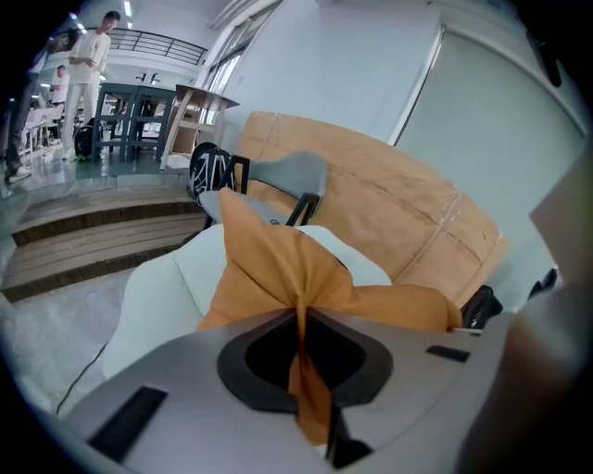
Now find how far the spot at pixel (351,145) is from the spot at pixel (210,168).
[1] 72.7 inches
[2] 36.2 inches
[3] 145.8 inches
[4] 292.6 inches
[2] 36.2 inches
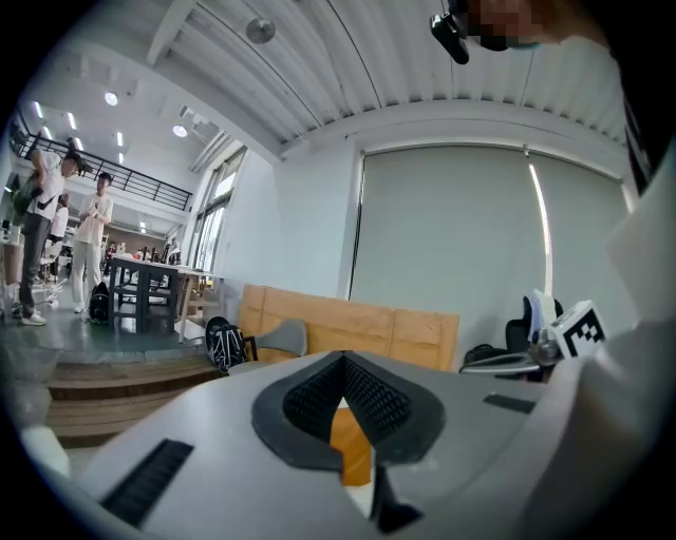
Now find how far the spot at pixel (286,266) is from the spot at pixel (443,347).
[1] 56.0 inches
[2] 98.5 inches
[1] 56.0 inches
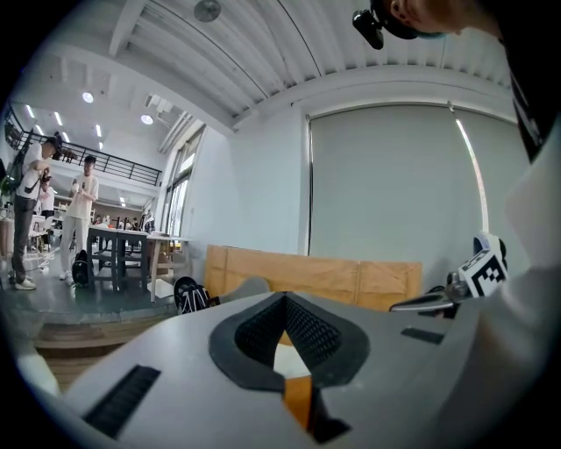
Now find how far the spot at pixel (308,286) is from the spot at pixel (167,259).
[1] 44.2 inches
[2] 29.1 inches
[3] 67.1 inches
[3] 67.1 inches
